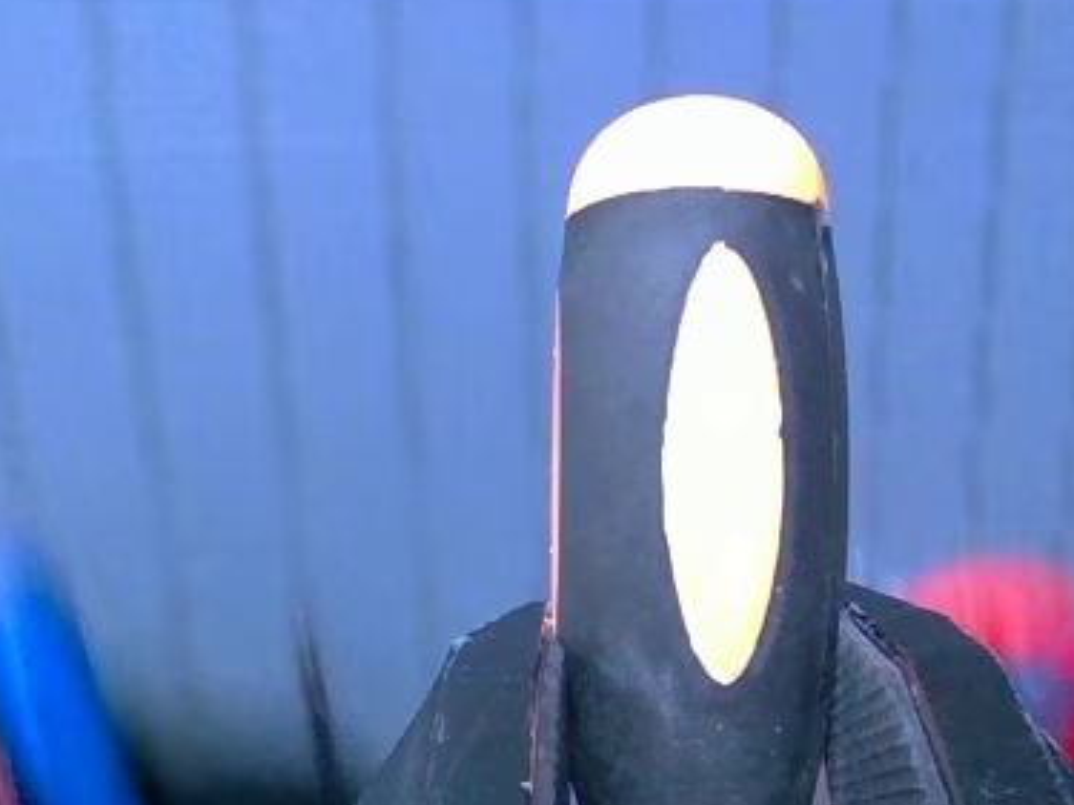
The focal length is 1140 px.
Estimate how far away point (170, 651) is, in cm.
25.7
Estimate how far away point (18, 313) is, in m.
0.231
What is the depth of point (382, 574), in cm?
26.1
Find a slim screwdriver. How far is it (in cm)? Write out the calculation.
Location: (697, 537)
Opposite edges: (565, 652), (832, 659)
Apparent span = √((832 - 565)² + (659 - 652)²) = 267 px
True span ≈ 2.1 cm
Depth = focal length · true span / apparent span = 1140 · 2.1 / 267 = 9.0 cm
